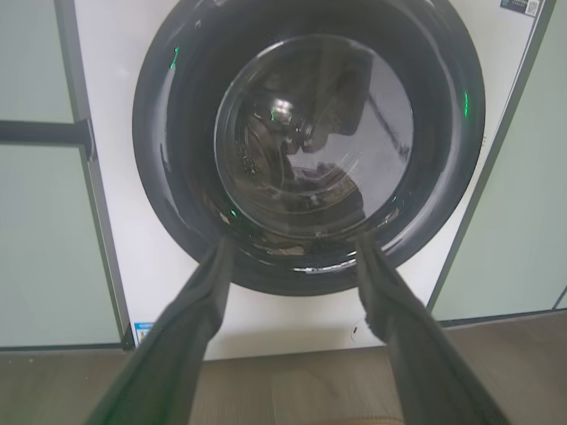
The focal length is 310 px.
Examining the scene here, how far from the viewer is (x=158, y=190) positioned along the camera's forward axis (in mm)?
414

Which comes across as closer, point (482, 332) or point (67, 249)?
point (67, 249)

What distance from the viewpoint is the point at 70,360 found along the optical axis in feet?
2.089

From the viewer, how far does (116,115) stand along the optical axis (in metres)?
0.387

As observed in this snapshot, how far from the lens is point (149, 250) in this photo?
0.486 meters

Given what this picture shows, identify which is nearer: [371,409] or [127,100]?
[127,100]

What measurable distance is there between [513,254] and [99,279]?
823 mm

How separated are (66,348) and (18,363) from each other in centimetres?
13.7

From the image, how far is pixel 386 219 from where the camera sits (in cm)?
50.4

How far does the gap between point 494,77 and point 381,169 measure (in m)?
0.219

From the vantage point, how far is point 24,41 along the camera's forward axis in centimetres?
34.3

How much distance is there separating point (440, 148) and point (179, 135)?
1.227 ft

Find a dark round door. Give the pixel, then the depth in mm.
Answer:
(307, 142), 458 mm

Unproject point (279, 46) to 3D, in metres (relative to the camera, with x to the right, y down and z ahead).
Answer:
(-0.006, -0.201, 0.367)

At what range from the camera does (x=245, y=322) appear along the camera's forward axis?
23.34 inches

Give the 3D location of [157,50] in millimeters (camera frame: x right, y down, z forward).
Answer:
(-137, -176, 335)

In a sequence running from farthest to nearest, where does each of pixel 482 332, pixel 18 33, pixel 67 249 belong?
pixel 482 332 > pixel 67 249 > pixel 18 33

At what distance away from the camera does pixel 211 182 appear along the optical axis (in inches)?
17.38
